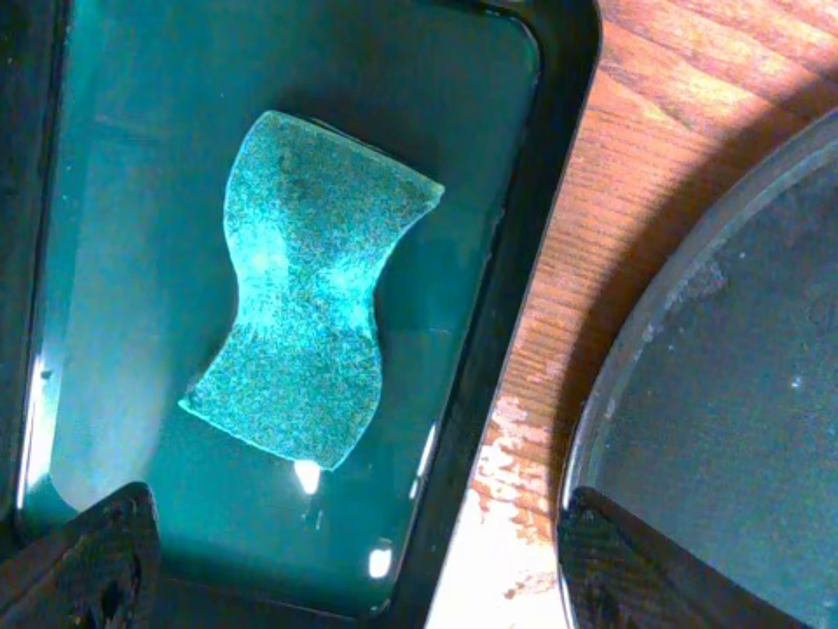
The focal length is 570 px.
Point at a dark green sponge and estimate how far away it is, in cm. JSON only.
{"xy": [325, 201], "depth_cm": 20.1}
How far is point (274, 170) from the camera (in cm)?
20.1
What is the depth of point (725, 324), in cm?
22.4
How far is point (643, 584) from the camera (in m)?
0.07
